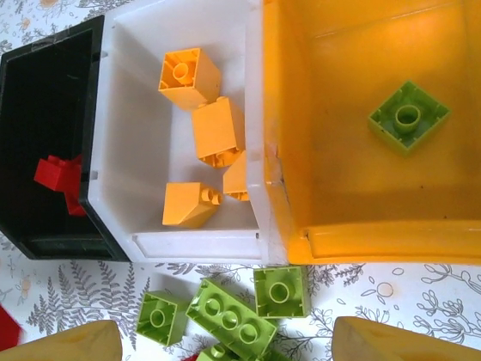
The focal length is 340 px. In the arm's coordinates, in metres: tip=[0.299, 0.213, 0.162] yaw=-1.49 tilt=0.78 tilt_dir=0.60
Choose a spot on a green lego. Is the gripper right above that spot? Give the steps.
Green lego: pixel (411, 115)
Going straight down, the gripper lands at: (322, 302)
Error right in the image: about 0.065 m
Error up in the image: about 0.108 m
Image right, in the arm's axes = (cos(yaw), sin(yaw)) = (cos(-1.49), sin(-1.49)) = (0.081, -0.997)
Image up, in the arm's axes = (-sin(yaw), cos(yaw)) = (0.997, 0.081)
Move = error right * image right + error up * image up = 0.065 * (0.081, -0.997) + 0.108 * (0.997, 0.081) = (0.113, -0.056) m
New position = tip + move = (0.299, 0.213) + (0.113, -0.056) = (0.412, 0.157) m
Length of the move = sqrt(0.113^2 + (-0.056)^2) = 0.126 m
Lined up (within 0.02 m)? 0.126 >= 0.02, so no
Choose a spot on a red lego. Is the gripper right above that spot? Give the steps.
Red lego: pixel (57, 174)
Going straight down, the gripper lands at: (322, 302)
Error right in the image: about -0.189 m
Error up in the image: about 0.102 m
Image right, in the arm's axes = (cos(yaw), sin(yaw)) = (cos(-1.49), sin(-1.49)) = (0.081, -0.997)
Image up, in the arm's axes = (-sin(yaw), cos(yaw)) = (0.997, 0.081)
Move = error right * image right + error up * image up = -0.189 * (0.081, -0.997) + 0.102 * (0.997, 0.081) = (0.086, 0.197) m
New position = tip + move = (0.299, 0.213) + (0.086, 0.197) = (0.385, 0.410) m
Length of the move = sqrt(0.086^2 + 0.197^2) = 0.215 m
Lined up (within 0.02 m)? 0.215 >= 0.02, so no
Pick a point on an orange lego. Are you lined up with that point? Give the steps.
Orange lego: pixel (190, 82)
Going straight down, the gripper lands at: (322, 302)
Error right in the image: about -0.077 m
Error up in the image: about 0.162 m
Image right, in the arm's axes = (cos(yaw), sin(yaw)) = (cos(-1.49), sin(-1.49)) = (0.081, -0.997)
Image up, in the arm's axes = (-sin(yaw), cos(yaw)) = (0.997, 0.081)
Move = error right * image right + error up * image up = -0.077 * (0.081, -0.997) + 0.162 * (0.997, 0.081) = (0.155, 0.090) m
New position = tip + move = (0.299, 0.213) + (0.155, 0.090) = (0.454, 0.303) m
Length of the move = sqrt(0.155^2 + 0.090^2) = 0.179 m
Lined up (within 0.02 m)? 0.179 >= 0.02, so no
